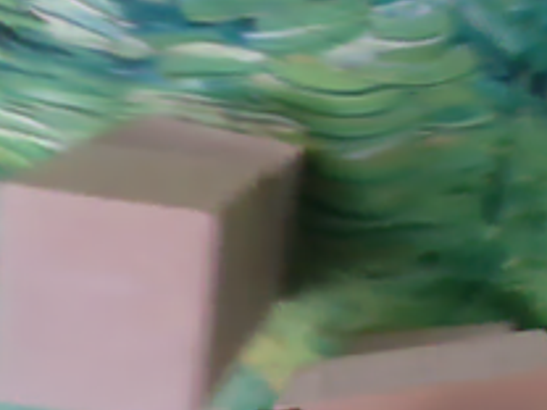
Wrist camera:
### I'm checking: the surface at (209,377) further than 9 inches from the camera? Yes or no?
yes

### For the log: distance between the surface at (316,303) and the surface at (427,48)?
3.9 inches

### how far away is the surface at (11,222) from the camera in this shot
12.7 inches

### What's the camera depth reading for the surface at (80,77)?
16.9 inches

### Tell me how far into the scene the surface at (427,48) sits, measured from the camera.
15.8 inches

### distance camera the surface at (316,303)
17.0 inches

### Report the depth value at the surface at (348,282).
16.8 inches

